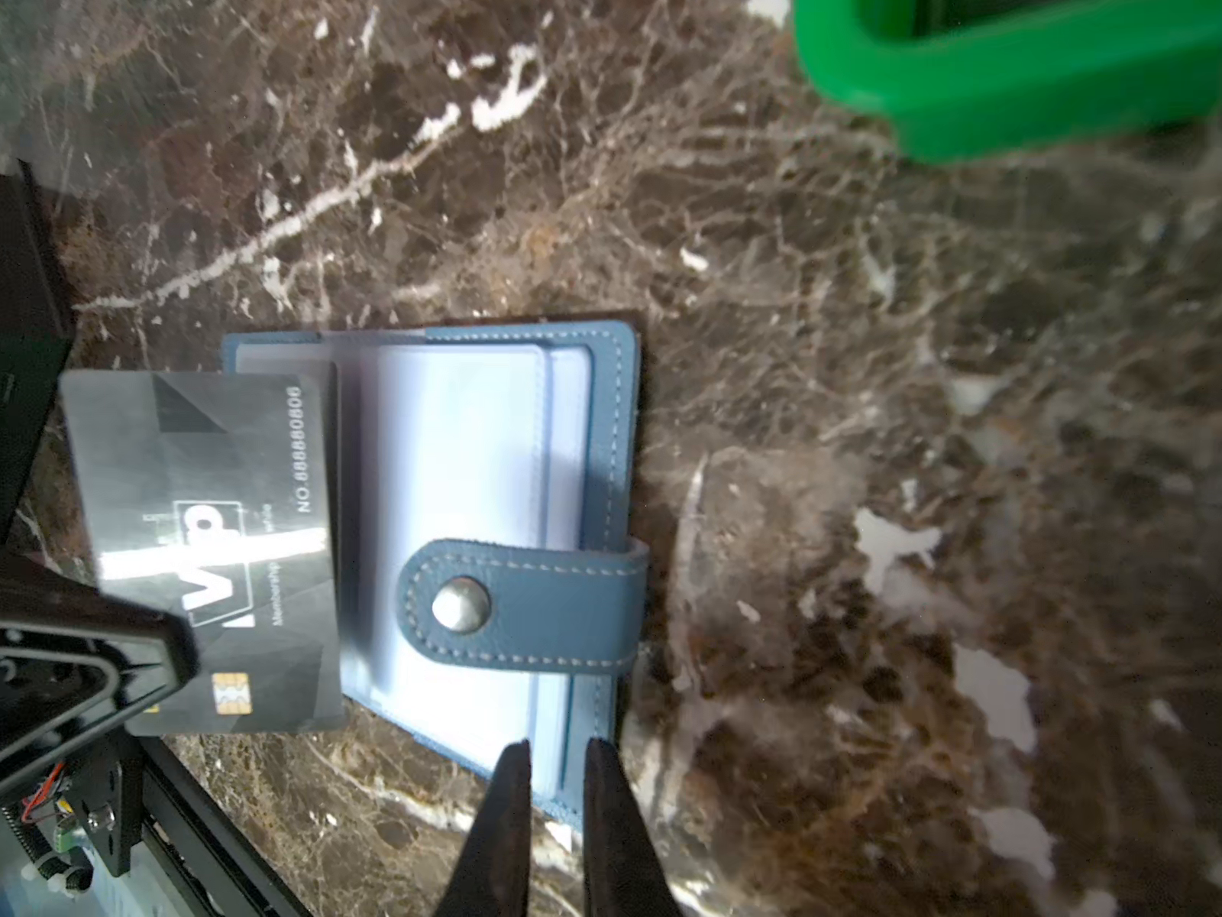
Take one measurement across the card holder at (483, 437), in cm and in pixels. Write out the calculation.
Actual size ≈ 10.1 cm
Opposite edges: (431, 328), (446, 754)
Apparent size = √((446 - 431)² + (754 - 328)²) = 426 px
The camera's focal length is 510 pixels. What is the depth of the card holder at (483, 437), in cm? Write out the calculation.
Distance = focal length · actual size / apparent size = 510 · 10.1 / 426 = 12.1 cm
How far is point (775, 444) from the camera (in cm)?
9.2
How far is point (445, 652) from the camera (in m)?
0.090
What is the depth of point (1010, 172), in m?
0.073
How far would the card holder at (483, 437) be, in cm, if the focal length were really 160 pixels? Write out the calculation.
Distance = focal length · actual size / apparent size = 160 · 10.1 / 426 = 3.8 cm
